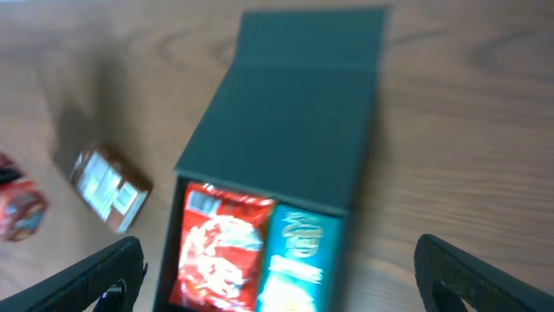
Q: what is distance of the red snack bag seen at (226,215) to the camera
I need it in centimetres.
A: 31.1 centimetres
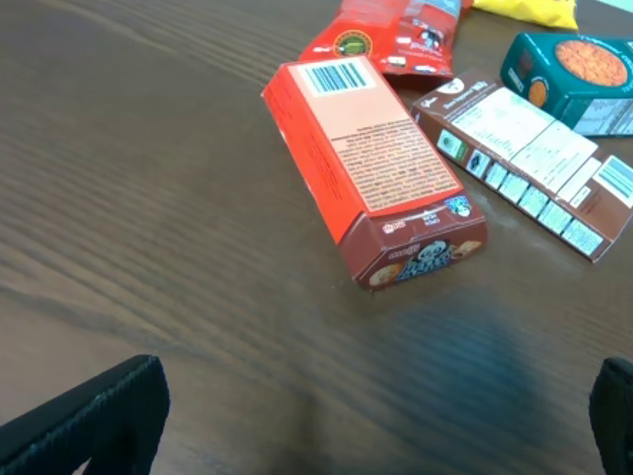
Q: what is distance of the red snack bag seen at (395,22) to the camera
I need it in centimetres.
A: 35.4 centimetres
